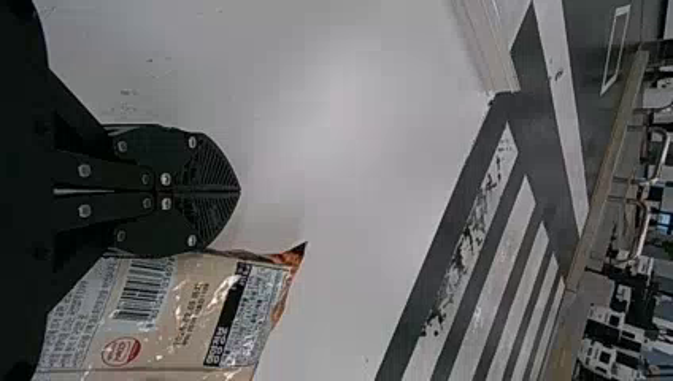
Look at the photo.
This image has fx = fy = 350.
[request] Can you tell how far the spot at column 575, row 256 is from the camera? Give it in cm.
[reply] Estimated at 532.3 cm.
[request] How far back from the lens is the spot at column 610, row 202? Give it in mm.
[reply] 6052 mm or so.
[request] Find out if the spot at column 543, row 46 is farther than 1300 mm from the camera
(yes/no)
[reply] yes
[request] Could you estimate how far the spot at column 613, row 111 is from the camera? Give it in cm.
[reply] Looks like 571.8 cm.
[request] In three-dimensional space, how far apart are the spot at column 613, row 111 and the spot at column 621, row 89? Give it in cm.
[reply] Just about 56.6 cm.
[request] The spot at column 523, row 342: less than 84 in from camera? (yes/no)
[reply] no
